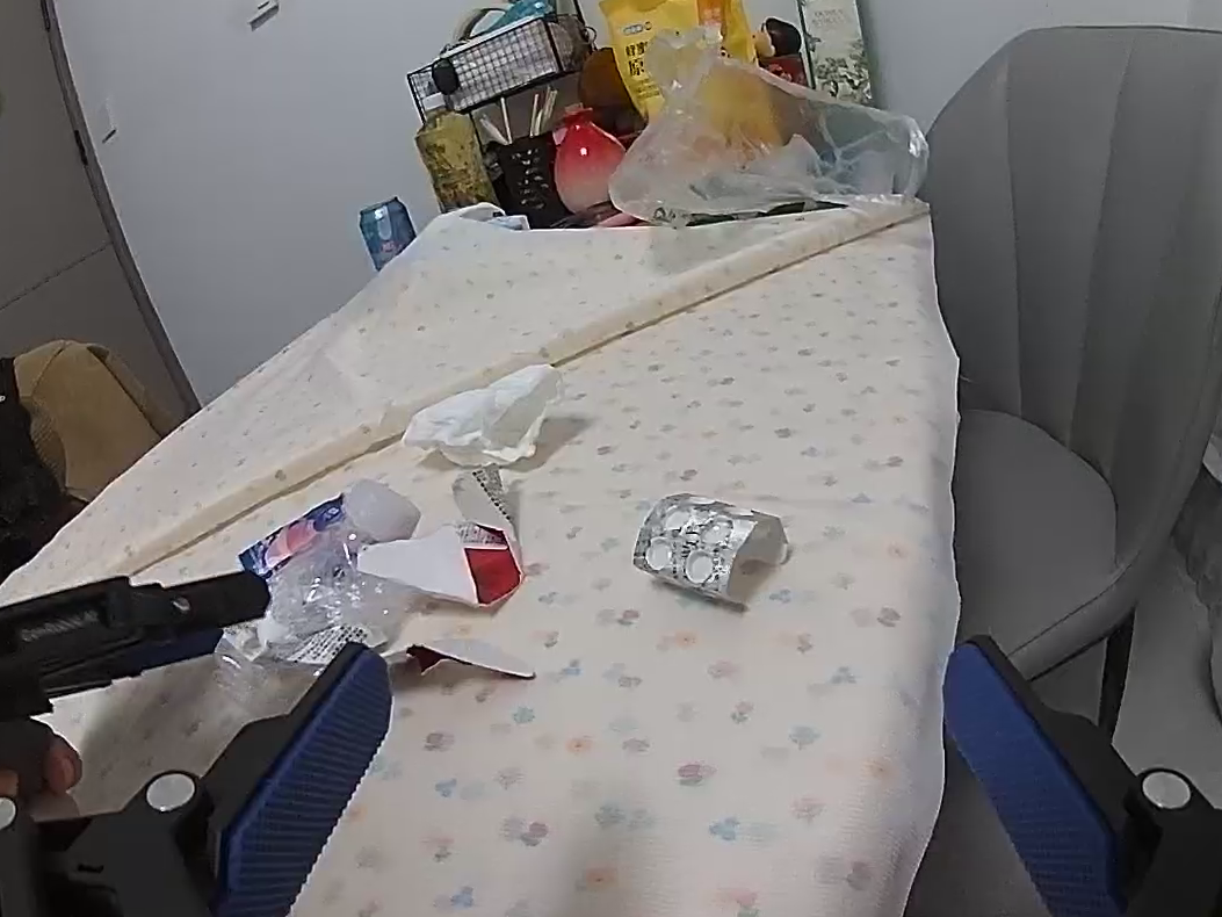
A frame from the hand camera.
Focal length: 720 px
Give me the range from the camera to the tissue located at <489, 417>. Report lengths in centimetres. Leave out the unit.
35.3

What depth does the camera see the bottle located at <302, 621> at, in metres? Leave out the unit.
0.267

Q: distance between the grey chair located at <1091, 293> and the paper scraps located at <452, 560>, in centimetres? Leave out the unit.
68.6

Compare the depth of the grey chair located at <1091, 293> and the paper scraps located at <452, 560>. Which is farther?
grey chair

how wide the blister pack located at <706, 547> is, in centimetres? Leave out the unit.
3.3

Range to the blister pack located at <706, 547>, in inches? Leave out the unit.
9.1

